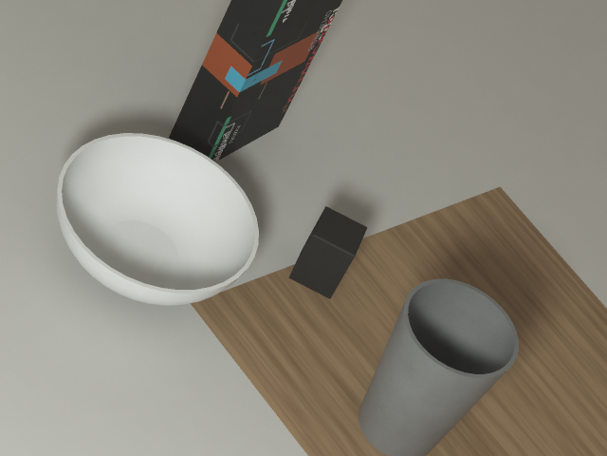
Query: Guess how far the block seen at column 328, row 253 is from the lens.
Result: ~1.46 meters
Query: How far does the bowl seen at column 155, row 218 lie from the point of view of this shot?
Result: ~1.47 meters
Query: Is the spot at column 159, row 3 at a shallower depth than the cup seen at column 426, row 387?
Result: Nope
